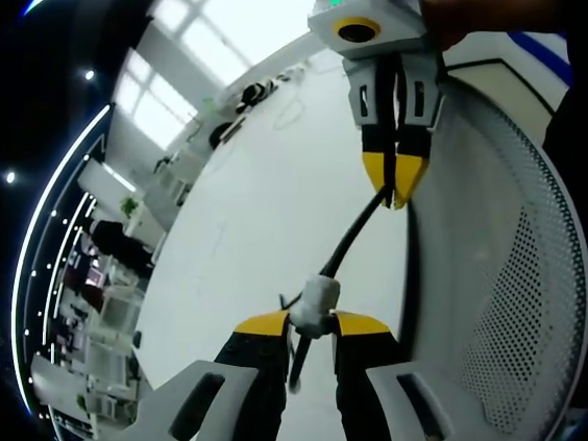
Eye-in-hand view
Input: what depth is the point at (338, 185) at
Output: 48 cm
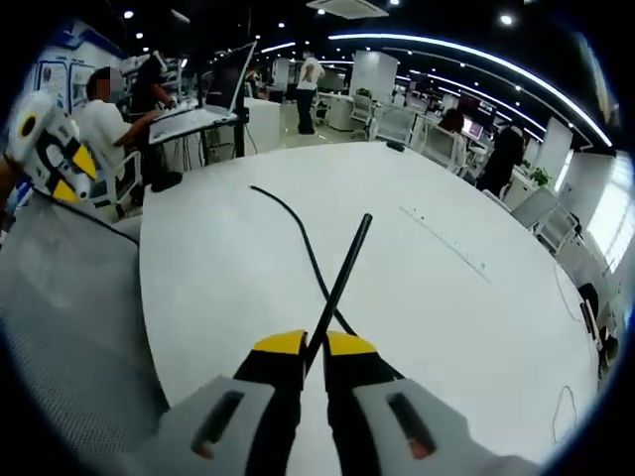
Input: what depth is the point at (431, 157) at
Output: 194 cm
